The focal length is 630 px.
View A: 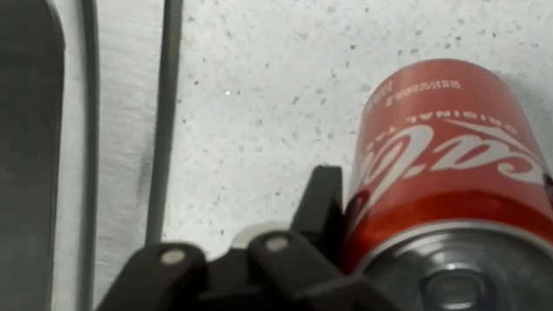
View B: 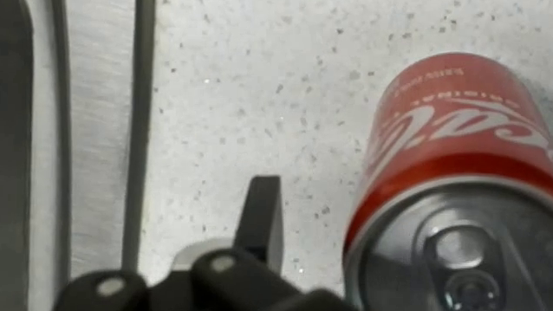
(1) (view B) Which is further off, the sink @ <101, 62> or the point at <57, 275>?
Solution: point at <57, 275>
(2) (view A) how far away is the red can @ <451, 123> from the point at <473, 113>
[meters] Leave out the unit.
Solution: 0.009
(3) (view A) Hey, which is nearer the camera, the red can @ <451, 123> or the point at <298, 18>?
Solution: red can @ <451, 123>
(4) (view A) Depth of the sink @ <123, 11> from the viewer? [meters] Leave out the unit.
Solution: 0.247
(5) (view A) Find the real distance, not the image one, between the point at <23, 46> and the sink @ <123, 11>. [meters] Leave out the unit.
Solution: 0.189
